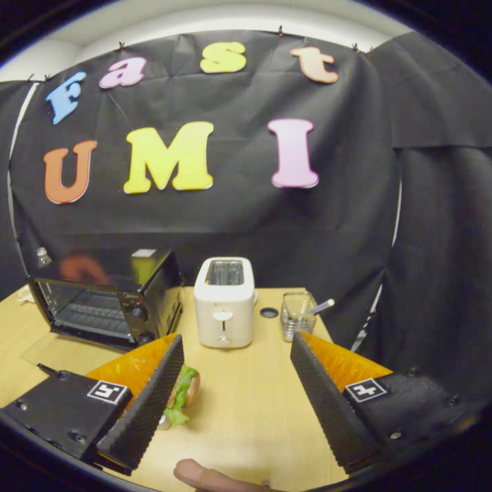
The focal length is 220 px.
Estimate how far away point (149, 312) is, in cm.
38.2
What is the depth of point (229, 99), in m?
0.69
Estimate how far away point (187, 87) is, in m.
0.66
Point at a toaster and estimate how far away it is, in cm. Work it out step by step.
Location: (224, 292)
Edges: (195, 302), (254, 302)
Size in the image = 254 - 195 = 59 px
True size ~ 12.7 cm
Distance = focal length * true size / size in the image = 220 * 12.7 / 59 = 47.4 cm
